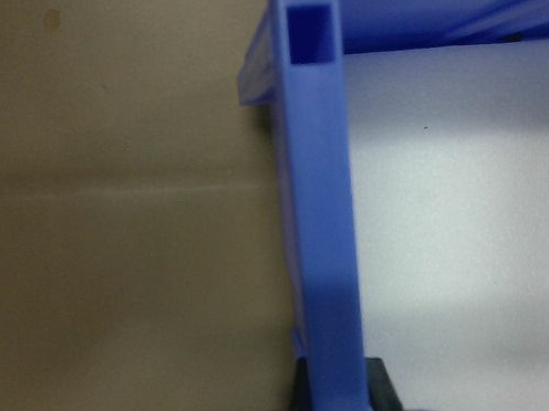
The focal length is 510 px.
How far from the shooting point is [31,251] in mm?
255

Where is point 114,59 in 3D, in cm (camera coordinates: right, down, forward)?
(-7.4, -6.8, 24.2)

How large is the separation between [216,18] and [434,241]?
15.1 cm

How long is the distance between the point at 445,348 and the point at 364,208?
0.286 ft

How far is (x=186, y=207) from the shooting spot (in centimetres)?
25.2

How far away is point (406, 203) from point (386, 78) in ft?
0.202

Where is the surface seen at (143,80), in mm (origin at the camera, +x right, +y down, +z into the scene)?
(-61, -59, 243)

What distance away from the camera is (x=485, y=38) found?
23.0cm

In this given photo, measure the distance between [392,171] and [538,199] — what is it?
0.077 m

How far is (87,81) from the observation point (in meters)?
0.243

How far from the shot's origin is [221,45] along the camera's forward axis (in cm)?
24.1

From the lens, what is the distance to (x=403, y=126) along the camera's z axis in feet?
0.804

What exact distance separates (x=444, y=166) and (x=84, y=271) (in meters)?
0.185

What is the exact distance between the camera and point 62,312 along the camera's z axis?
26.0 centimetres

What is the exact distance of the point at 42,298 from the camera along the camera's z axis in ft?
0.850

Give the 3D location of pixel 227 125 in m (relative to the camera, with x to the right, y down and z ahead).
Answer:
(-0.022, -0.038, 0.246)

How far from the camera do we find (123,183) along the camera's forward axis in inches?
9.86

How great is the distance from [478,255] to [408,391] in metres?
0.081
